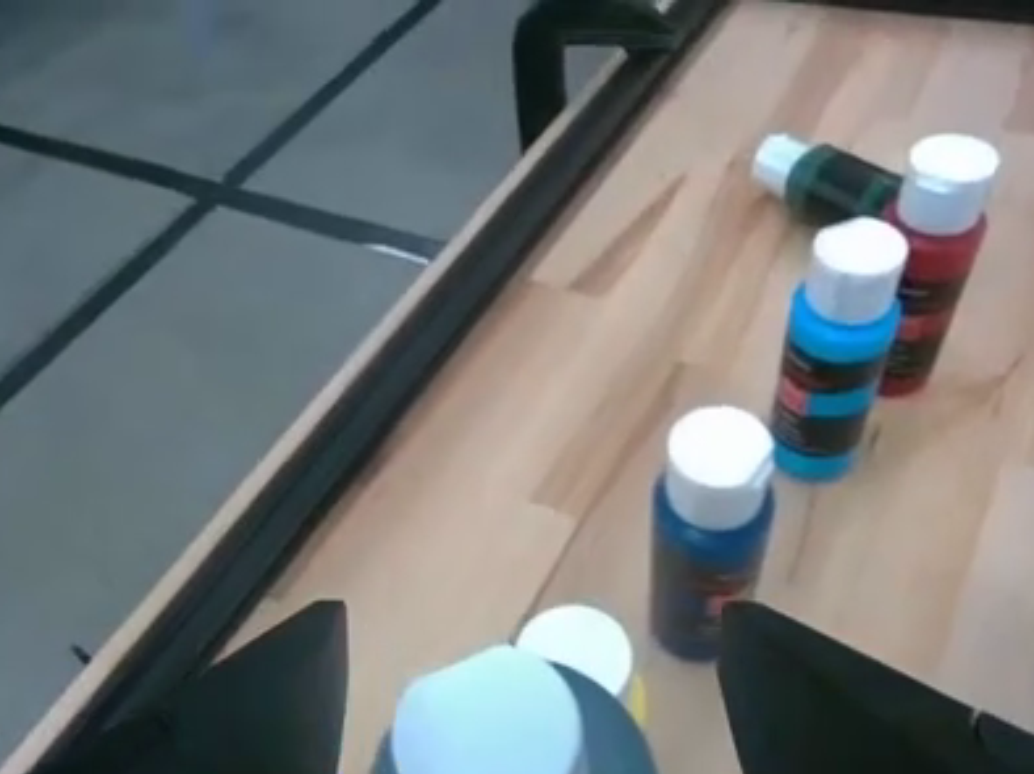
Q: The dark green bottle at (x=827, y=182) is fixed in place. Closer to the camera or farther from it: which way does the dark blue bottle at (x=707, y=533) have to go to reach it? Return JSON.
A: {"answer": "farther"}
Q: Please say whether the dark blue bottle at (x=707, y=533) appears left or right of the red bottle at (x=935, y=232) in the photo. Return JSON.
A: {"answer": "left"}
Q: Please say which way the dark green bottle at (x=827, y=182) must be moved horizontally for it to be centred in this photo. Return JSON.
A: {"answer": "left"}
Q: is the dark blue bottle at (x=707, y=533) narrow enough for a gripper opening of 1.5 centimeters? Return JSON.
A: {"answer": false}
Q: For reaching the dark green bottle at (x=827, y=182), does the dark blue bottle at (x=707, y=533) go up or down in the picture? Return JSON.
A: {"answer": "up"}
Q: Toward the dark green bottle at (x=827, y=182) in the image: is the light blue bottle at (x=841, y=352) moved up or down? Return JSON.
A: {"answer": "up"}
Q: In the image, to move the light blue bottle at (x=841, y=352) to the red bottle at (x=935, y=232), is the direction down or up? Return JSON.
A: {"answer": "up"}
